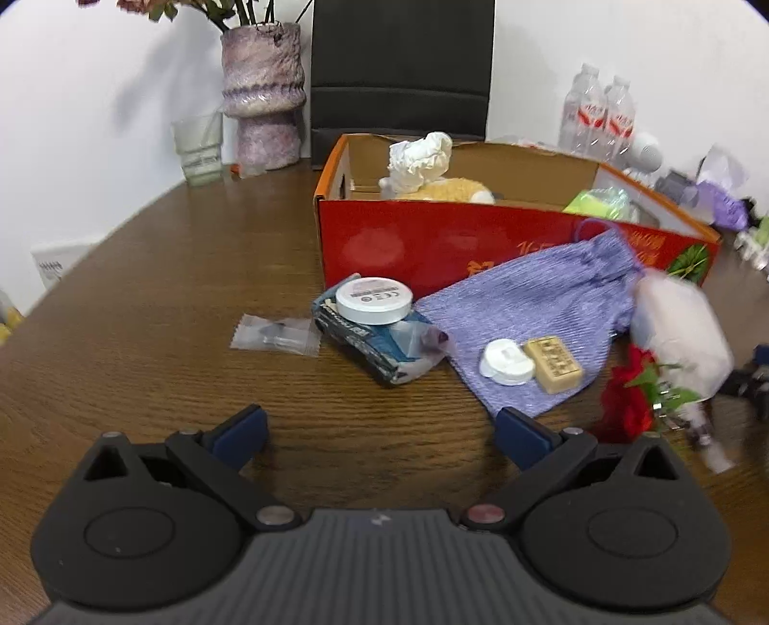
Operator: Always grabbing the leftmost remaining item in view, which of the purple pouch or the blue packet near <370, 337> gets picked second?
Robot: the purple pouch
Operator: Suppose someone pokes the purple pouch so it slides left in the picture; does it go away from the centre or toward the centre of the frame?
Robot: toward the centre
